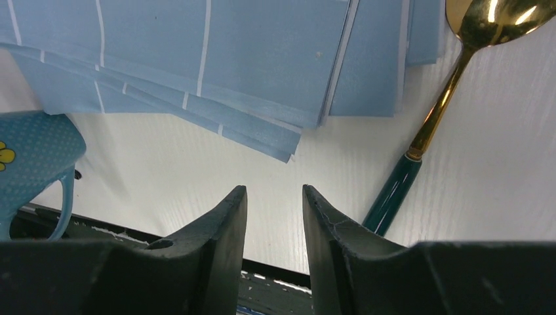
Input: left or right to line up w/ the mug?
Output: Left
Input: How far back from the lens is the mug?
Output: 23.0 cm
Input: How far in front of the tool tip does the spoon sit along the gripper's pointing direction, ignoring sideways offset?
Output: 2.9 cm
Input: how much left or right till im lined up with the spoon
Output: Right by 8.4 cm
